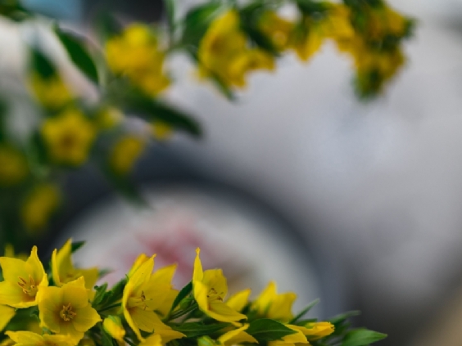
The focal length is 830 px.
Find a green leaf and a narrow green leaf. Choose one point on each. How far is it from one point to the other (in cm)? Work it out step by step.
Green leaf: at (159, 112), depth ≈ 35.5 cm
Narrow green leaf: at (78, 53), depth ≈ 32.3 cm
Offset in the image plane ≈ 3.7 cm
Depth offset = 35.5 - 32.3 = 3.2 cm
Total distance = sqrt(offset in the image plane^2 + depth offset^2) = sqrt(3.7^2 + 3.2^2) = 4.9 cm
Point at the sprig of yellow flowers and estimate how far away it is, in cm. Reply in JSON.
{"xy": [132, 343], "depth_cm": 23.1}
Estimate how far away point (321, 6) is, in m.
0.292
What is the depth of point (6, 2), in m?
0.309
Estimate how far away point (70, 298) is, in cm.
22.1
